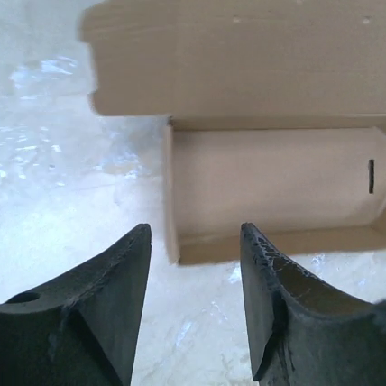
Depth-wise, along the approach, the paper box at x=283, y=187 lies in front of the fingers by 4.3 inches.
Measured sideways from the fingers, the position of the paper box at x=283, y=187 is 2.6 inches right.
